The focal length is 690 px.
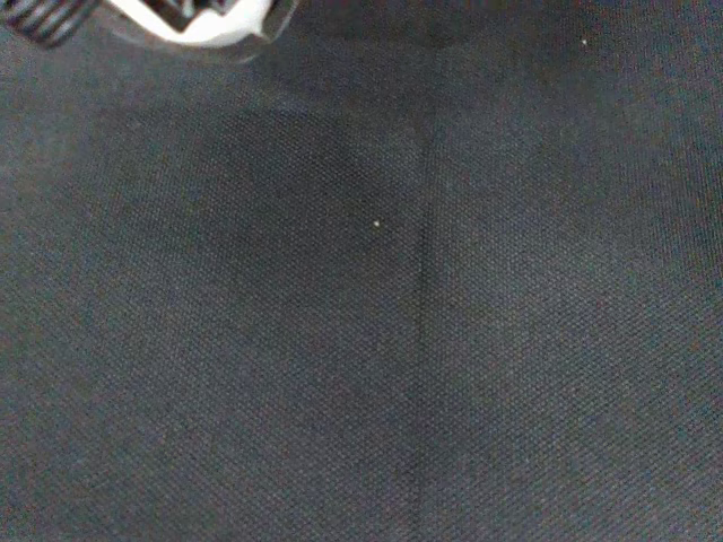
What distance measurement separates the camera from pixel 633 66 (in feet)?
0.479

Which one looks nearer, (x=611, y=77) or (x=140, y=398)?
(x=140, y=398)

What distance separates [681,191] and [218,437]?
9.8cm

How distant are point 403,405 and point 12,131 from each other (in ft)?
0.305

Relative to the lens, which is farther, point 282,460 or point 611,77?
point 611,77

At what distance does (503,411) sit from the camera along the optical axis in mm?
117

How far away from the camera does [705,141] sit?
140 mm

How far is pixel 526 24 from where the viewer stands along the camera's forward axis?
0.150 meters

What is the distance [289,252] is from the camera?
0.127 m

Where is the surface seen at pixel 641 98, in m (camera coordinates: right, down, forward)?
(0.057, -0.036, 0.143)

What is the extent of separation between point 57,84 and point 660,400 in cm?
13.0

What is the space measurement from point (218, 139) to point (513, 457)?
81 mm

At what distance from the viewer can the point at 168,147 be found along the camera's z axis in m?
0.135

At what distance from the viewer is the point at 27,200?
131mm

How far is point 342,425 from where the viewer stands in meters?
0.116

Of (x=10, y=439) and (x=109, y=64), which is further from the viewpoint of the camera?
(x=109, y=64)

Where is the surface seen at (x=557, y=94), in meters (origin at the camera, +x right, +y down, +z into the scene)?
(0.040, -0.037, 0.143)

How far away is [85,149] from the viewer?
0.443ft

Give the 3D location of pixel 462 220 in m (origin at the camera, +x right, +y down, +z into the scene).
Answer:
(0.019, -0.010, 0.131)

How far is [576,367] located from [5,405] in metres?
0.097

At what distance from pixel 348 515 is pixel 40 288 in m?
0.067
